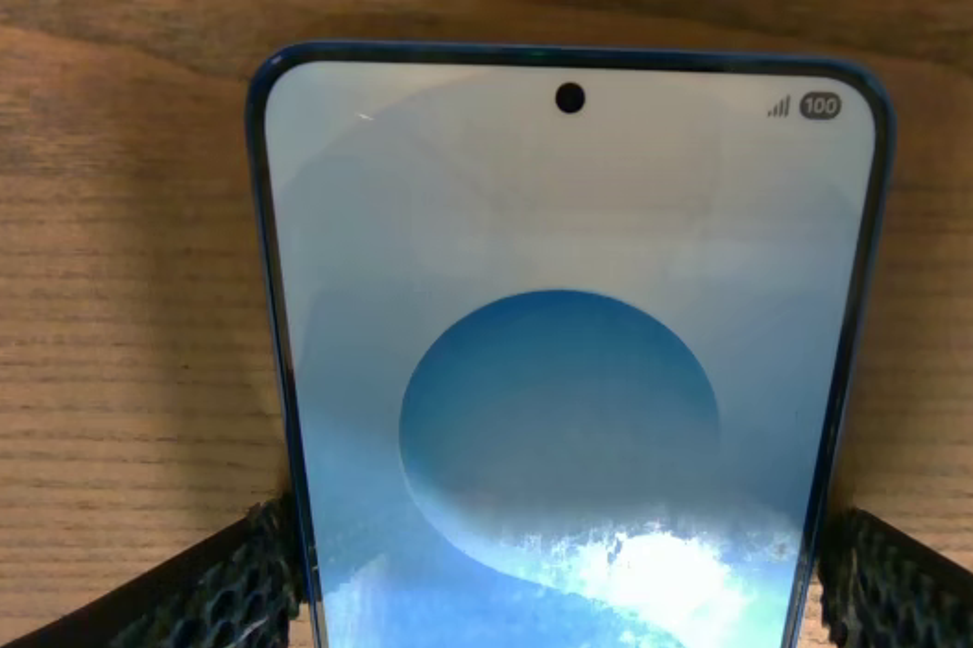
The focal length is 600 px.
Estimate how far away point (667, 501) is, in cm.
9.0
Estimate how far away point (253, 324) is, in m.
0.086
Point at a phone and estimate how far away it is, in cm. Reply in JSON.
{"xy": [567, 222], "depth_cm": 7.6}
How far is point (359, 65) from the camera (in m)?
0.070
